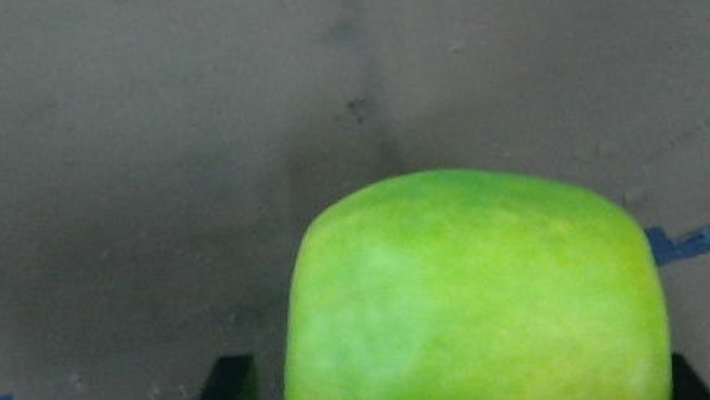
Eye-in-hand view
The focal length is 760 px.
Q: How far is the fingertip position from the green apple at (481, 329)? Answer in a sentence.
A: That's about 41 millimeters.
